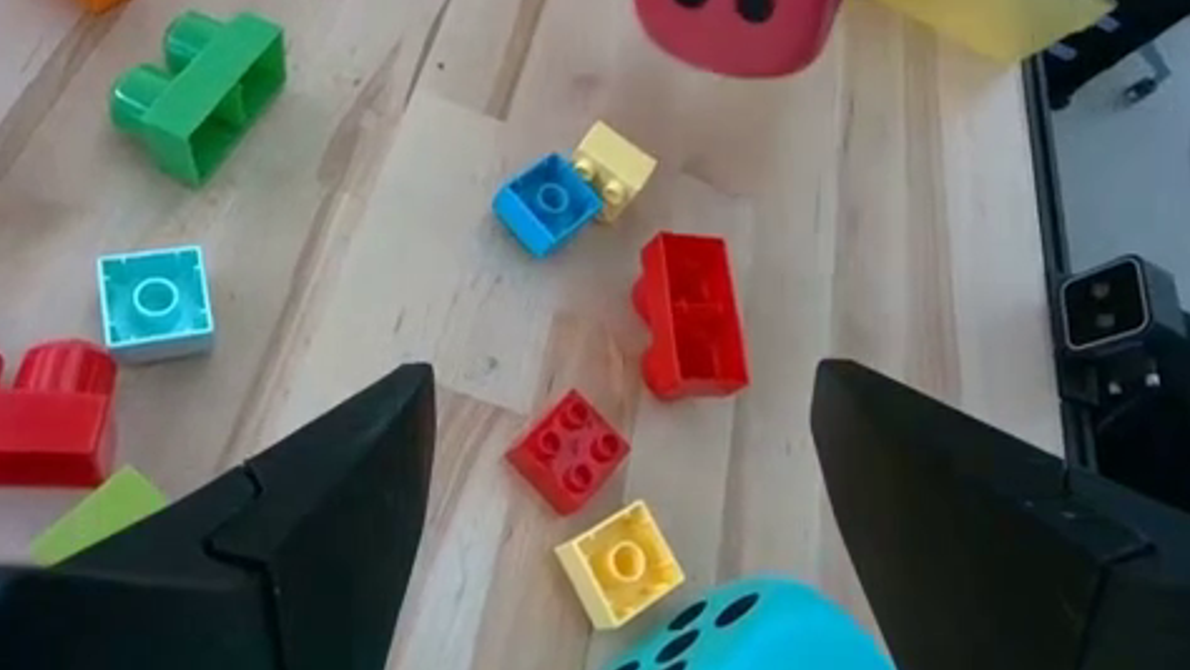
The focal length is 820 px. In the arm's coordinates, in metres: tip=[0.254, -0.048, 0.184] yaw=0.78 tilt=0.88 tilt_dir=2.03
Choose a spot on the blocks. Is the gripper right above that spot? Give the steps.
Blocks: pixel (691, 309)
Where the gripper would land: (385, 558)
Gap right in the image ≈ 0.105 m
Gap up in the image ≈ 0.092 m
Image right, in the arm's axes = (cos(yaw), sin(yaw)) = (cos(0.78), sin(0.78)) = (0.711, 0.703)
Image up, in the arm's axes = (-sin(yaw), cos(yaw)) = (-0.703, 0.711)
Move = gap right · image right + gap up · image up = 0.105 · (0.711, 0.703) + 0.092 · (-0.703, 0.711) = (0.010, 0.139) m
New position = tip + move = (0.254, -0.048) + (0.010, 0.139) = (0.264, 0.091) m
Distance to move = √(0.010² + 0.139²) = 0.139 m
Lined up (within 0.02 m)? 0.139 ≥ 0.02, so no
